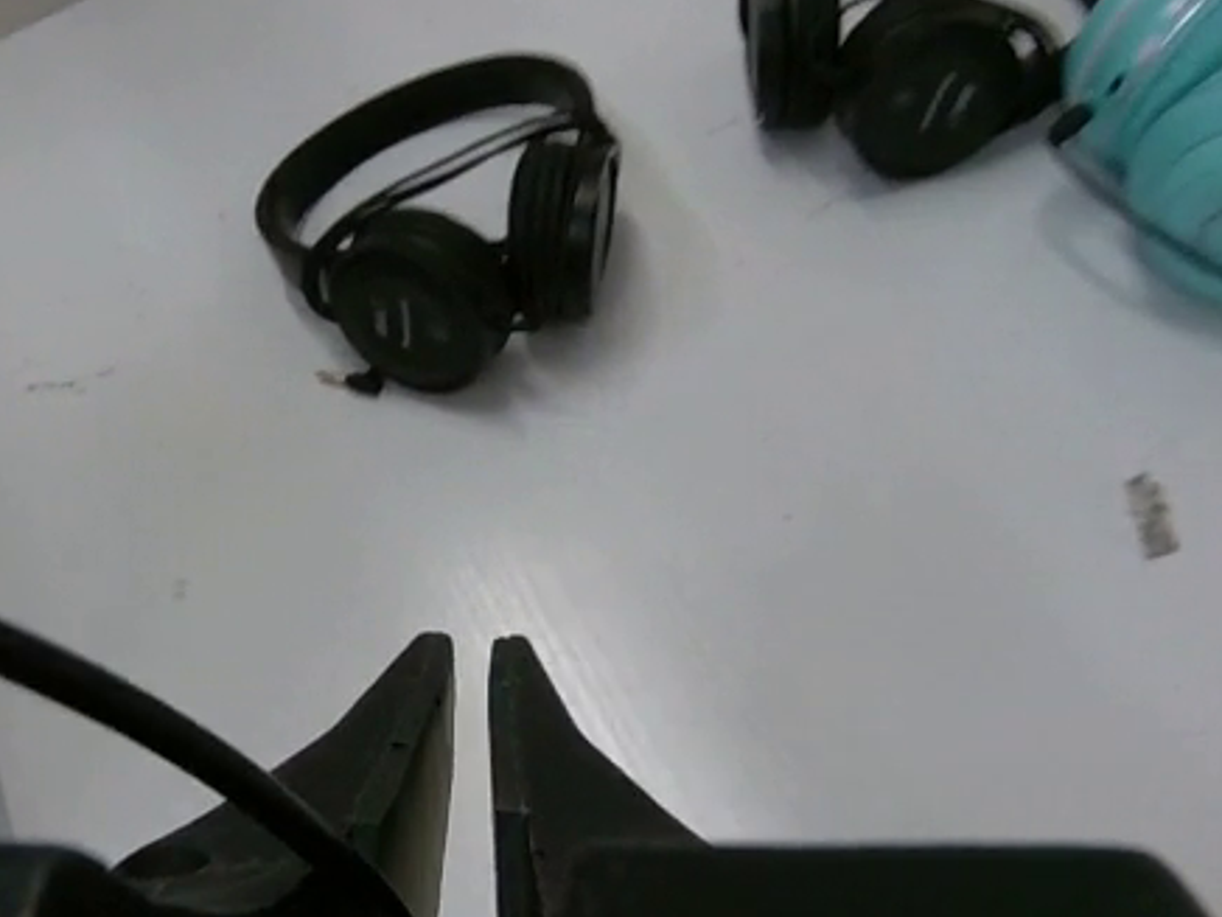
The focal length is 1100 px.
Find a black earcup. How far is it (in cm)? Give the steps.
Position in the image: (416, 290)
Endpoints: (360, 235), (486, 362)
Apparent size = √((486 − 360)² + (362 − 235)²) = 179 px
Physical size ≈ 6.3 cm
Distance = focal length × physical size / apparent size = 1100 × 6.3 / 179 = 38.7 cm
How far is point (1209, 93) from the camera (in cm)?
35.9
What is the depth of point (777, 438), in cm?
39.5
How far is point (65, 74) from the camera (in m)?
0.57
